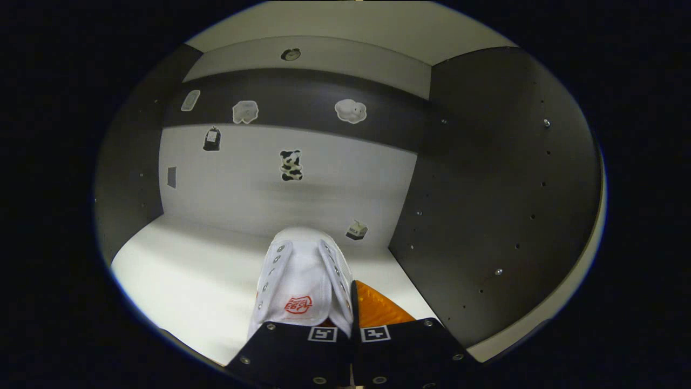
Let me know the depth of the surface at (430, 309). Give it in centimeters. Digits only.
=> 17.0
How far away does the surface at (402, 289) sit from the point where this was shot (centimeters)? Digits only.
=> 21.6
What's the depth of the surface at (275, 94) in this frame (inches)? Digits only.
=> 7.7
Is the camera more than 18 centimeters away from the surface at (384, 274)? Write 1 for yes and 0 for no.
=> 1
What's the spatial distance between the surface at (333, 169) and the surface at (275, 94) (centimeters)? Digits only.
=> 16.4
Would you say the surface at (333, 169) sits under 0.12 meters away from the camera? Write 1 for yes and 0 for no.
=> 0
